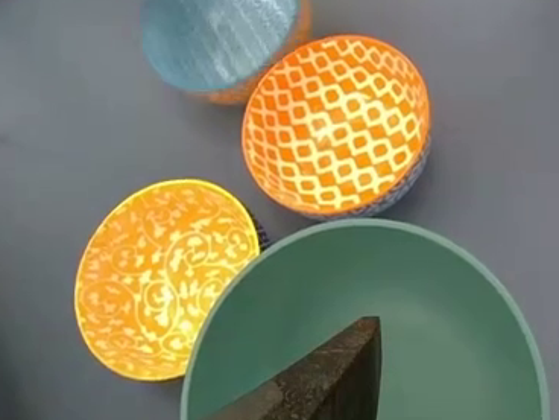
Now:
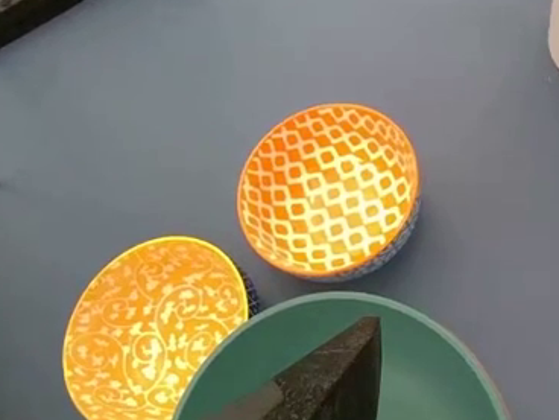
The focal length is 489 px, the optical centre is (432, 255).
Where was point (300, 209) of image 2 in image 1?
[306, 150]
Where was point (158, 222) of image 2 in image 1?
[161, 170]
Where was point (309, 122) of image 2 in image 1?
[312, 57]
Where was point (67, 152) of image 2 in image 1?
[62, 102]
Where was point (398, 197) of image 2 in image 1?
[407, 134]
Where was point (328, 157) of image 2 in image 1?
[333, 96]
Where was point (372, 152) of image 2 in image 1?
[379, 89]
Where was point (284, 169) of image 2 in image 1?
[288, 109]
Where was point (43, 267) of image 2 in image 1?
[47, 219]
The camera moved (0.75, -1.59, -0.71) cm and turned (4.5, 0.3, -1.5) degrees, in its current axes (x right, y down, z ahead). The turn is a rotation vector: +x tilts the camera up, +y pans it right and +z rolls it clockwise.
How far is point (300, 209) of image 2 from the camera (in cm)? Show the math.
Match in image 1: (306, 150)
Lens distortion: small
With the camera's turn undone = (306, 150) rotated by (-4.5, -0.3, 1.5) degrees = (307, 186)
Shift in y = 186 − 209 = -23 px
Pixels from centre = 186 − 255 = -69 px
Depth = (focal length × move down − pixels from centre × move ahead) / shift = (489 × (-1.59) − (-69) × (-0.71)) / (-23) = (-777.51 − 48.99) / (-23) = -826.5 / (-23) = 35.9 cm
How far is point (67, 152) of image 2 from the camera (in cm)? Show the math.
Match in image 1: (62, 102)
Lens distortion: too large to triangulate
Depth by eye ≈ 42.2 cm
